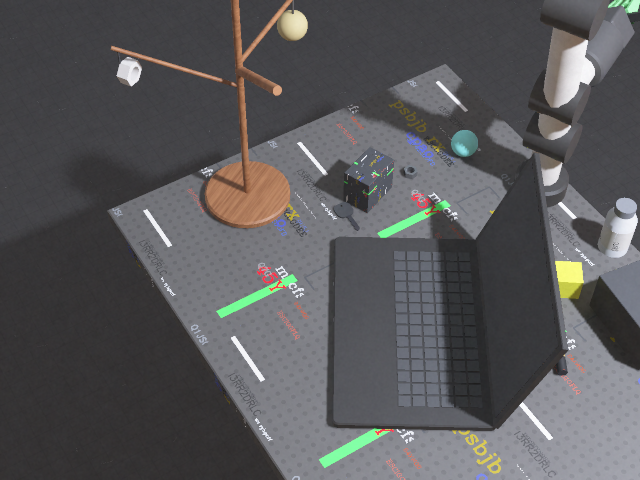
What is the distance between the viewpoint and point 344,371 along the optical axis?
148.0cm

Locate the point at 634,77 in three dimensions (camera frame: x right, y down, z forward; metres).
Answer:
(0.899, -0.465, 3.123)

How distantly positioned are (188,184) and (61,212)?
3.829ft

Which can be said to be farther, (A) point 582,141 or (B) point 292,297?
(A) point 582,141

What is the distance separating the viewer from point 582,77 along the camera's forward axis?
1.550 meters

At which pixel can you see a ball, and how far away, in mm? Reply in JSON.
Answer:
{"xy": [464, 143], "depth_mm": 1721}

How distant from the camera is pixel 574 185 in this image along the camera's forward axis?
2.857 metres

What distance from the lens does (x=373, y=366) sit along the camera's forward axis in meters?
1.486

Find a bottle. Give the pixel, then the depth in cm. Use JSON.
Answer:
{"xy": [618, 228], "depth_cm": 157.5}

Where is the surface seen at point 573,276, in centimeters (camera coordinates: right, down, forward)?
(36.0, 5.2, 155.3)

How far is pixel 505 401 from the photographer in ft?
4.614

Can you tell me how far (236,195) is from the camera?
1678 millimetres

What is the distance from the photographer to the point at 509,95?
10.079ft

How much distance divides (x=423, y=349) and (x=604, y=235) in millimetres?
334

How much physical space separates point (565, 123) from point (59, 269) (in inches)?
59.48

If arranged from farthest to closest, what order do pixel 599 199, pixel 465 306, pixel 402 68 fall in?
pixel 402 68
pixel 599 199
pixel 465 306

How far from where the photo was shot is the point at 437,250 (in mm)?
1615

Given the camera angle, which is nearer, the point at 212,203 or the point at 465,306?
the point at 465,306

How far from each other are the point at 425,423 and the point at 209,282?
38.3cm
